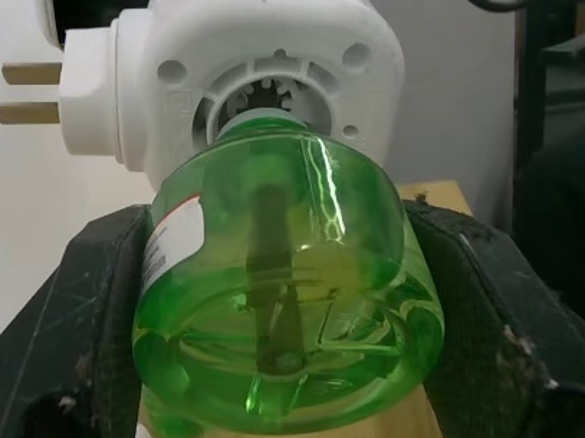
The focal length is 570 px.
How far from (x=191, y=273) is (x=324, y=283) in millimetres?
16

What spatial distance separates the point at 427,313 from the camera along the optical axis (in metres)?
0.076

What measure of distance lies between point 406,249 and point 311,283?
14mm

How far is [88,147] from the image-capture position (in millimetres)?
126

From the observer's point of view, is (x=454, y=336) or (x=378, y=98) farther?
(x=378, y=98)

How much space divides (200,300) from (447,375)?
0.116 ft

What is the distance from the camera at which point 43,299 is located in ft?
0.215

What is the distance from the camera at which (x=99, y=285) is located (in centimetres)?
6.7

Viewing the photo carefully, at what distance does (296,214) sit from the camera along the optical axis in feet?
0.242

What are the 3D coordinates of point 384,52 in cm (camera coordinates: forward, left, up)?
(11.6, -1.9, 3.4)

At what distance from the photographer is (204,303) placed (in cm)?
7.1

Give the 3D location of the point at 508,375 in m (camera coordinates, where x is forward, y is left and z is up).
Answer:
(0.066, -0.023, -0.017)

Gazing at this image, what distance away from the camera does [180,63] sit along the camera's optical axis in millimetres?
110

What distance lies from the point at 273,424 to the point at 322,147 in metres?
0.041

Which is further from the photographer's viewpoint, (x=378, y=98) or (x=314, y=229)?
(x=378, y=98)

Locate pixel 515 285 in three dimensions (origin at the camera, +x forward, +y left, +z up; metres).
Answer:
(0.071, -0.026, -0.008)

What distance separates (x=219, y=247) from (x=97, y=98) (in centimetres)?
6.3

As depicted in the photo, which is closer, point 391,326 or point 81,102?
point 391,326

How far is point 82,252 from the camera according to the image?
0.073 metres

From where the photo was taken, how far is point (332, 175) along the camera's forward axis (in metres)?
0.081

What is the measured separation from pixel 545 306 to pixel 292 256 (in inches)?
1.16
